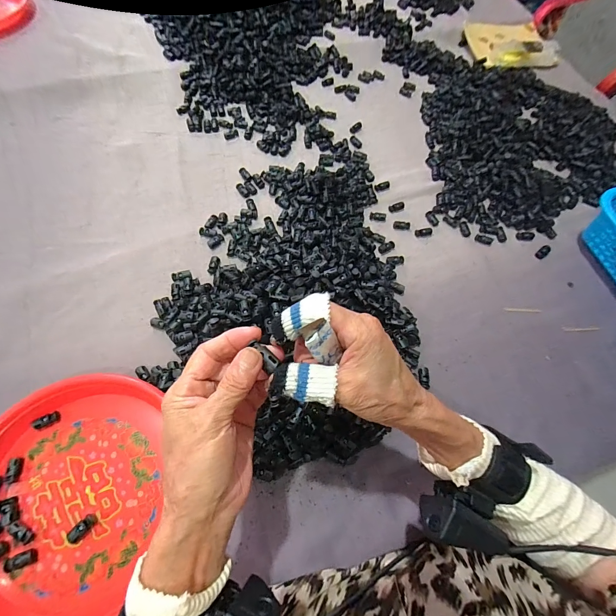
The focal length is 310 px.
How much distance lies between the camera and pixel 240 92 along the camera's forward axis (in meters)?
0.645

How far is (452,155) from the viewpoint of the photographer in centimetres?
60.4

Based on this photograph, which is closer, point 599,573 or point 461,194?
point 599,573

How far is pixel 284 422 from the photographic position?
1.199 ft

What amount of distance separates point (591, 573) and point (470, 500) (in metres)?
0.098

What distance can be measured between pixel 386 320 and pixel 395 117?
47.9 cm

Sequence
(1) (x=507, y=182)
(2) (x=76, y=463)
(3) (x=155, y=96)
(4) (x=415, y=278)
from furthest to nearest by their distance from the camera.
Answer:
1. (3) (x=155, y=96)
2. (1) (x=507, y=182)
3. (4) (x=415, y=278)
4. (2) (x=76, y=463)

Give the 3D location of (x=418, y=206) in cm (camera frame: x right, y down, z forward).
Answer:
(19.5, -17.9, 56.0)

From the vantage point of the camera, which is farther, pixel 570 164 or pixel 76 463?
pixel 570 164

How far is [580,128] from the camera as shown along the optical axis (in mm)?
624

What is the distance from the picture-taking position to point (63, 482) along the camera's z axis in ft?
1.160

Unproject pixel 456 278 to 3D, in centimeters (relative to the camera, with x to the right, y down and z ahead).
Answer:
(23.8, -4.5, 50.4)

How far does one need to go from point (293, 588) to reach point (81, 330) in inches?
16.47

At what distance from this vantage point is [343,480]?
1.224 ft

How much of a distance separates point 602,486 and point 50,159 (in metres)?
1.595

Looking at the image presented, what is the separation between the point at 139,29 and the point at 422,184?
2.310 feet

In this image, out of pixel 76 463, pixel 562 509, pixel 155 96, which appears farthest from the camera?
pixel 155 96

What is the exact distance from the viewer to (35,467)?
0.360m

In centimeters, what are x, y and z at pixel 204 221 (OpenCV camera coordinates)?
(-17.1, -14.1, 52.0)

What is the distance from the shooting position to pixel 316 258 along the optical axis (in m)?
0.451

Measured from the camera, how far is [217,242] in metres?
0.500

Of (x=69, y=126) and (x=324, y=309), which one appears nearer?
(x=324, y=309)

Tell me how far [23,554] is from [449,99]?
0.985m
